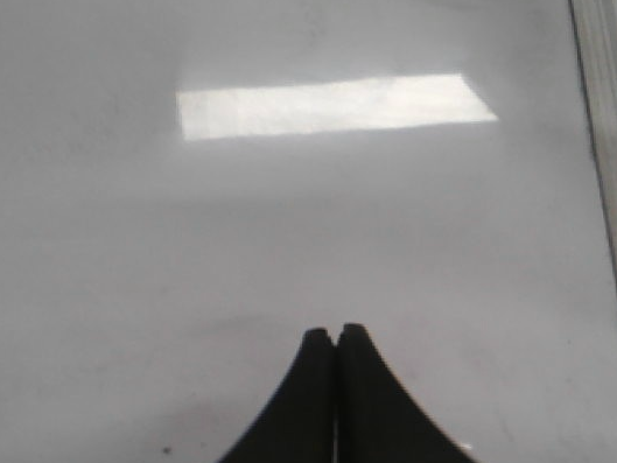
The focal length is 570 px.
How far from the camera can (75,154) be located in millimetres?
168

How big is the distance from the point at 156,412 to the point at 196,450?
14 millimetres

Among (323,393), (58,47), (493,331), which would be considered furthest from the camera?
(58,47)

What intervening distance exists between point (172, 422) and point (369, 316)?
5.8 centimetres

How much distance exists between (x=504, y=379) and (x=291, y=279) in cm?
6.3

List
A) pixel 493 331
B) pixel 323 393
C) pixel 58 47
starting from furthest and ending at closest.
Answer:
1. pixel 58 47
2. pixel 493 331
3. pixel 323 393

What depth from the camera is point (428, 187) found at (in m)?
0.16

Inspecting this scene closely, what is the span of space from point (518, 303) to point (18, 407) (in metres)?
0.14

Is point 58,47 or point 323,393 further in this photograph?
point 58,47

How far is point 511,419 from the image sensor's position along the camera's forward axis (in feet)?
0.49

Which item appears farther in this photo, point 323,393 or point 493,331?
point 493,331

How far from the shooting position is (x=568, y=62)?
16.7 cm

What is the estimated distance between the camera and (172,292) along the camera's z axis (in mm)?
159

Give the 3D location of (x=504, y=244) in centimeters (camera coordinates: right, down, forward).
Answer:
(5.5, 0.4, 15.7)

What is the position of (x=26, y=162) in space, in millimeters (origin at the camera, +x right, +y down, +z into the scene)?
(-80, -20, 167)

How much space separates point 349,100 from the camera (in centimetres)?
16.8

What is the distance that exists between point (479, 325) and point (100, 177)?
114mm

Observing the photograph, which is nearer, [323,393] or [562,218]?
[323,393]

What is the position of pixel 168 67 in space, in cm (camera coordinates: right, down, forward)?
(-4.2, -4.9, 17.2)

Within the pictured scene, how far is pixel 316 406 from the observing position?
84mm

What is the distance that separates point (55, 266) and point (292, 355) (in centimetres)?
6.9

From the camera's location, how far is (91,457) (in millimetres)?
152

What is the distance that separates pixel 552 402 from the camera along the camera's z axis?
0.485ft
